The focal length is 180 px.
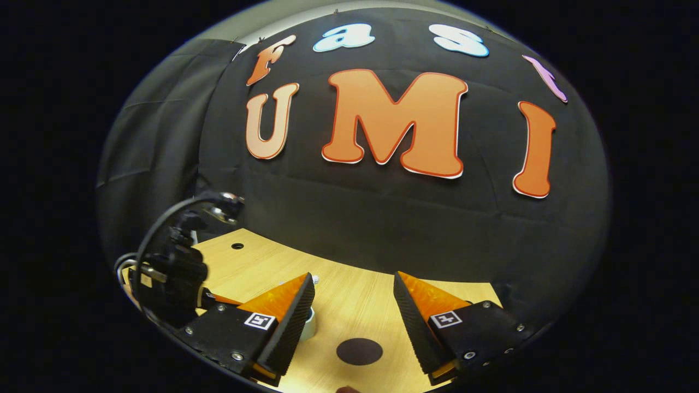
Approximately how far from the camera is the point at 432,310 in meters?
0.072

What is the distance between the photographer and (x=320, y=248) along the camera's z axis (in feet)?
1.950

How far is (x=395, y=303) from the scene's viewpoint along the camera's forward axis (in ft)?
1.295

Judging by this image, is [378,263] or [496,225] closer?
[496,225]

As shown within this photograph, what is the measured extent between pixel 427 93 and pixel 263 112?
58.9 centimetres

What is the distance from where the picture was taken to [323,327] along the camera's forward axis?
0.303 m

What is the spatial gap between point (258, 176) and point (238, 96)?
49.4 centimetres

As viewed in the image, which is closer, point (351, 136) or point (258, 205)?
point (351, 136)

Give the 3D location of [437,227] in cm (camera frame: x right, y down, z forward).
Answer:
(22.4, 7.7, 40.6)

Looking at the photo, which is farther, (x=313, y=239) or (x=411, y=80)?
(x=313, y=239)

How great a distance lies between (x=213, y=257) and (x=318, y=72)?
0.859 meters

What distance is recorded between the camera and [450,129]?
311 mm

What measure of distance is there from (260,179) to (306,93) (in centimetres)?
40.9

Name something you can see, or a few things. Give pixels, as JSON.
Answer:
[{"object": "cup", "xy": [309, 325]}, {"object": "coaster", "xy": [359, 351]}]

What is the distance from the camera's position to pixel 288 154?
52.7 centimetres

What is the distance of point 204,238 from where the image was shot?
27.21 inches

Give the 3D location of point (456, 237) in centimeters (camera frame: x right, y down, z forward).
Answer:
(28.0, 10.8, 39.3)

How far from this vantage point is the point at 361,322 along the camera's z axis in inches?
12.88
